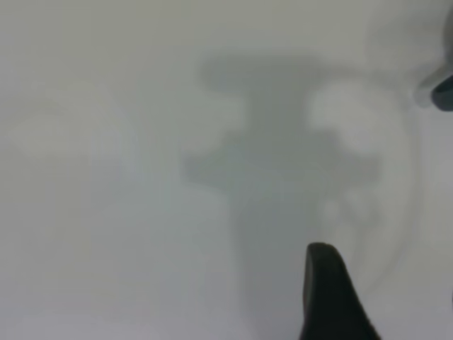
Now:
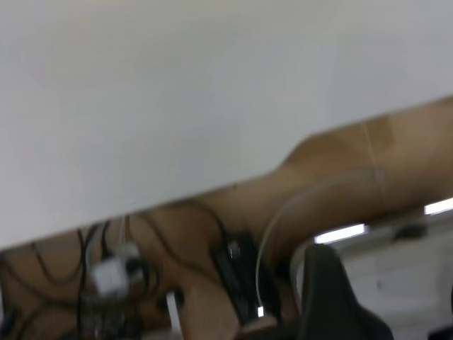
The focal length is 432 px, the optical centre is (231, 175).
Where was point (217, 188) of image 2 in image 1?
out of view
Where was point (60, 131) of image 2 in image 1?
[188, 314]
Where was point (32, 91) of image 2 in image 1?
[167, 269]
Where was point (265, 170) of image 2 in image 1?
out of view
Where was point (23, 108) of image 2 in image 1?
[154, 283]
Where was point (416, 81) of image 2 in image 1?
out of view
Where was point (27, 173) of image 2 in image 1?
out of view
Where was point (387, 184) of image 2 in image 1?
out of view
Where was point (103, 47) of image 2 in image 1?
[248, 237]
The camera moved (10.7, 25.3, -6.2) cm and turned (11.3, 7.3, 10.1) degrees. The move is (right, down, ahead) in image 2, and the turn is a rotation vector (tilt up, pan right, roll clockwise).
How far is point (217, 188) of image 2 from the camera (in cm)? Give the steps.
In image 1: out of view, so can't triangulate
Depth ~ 42.2 cm
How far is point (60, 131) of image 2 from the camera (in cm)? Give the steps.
In image 1: (188, 314)
Lens distortion: small
Corrected for the turn = (188, 314) rotated by (-11.3, -7.3, -10.1) degrees = (161, 431)
Parallax in y = 431 - 131 = 300 px
Pixels from centre = 431 - 175 = 256 px
Depth = (focal length * move down - pixels from centre * move ahead) / parallax = (432 * 25.3 - 256 * (-6.2)) / 300 = (10929.6 - (-1587.2)) / 300 = 12516.8 / 300 = 41.7 cm
